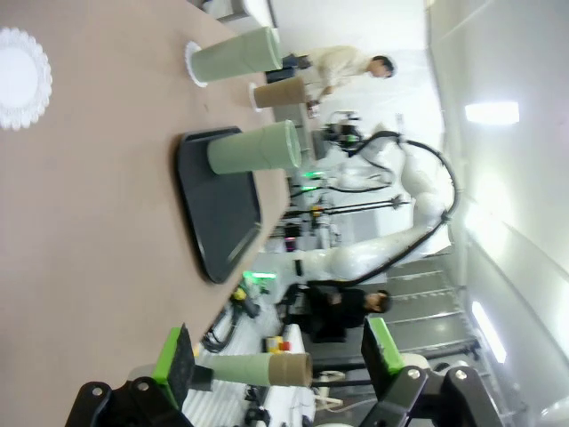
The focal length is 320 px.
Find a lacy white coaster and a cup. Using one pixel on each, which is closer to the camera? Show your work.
Lacy white coaster: at (24, 66), depth: about 20.6 cm
Cup: at (269, 147), depth: about 54.4 cm
Comparison: 20.6 < 54.4
Answer: lacy white coaster
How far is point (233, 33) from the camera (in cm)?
80.1
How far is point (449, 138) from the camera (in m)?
3.622
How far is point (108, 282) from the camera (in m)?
0.311
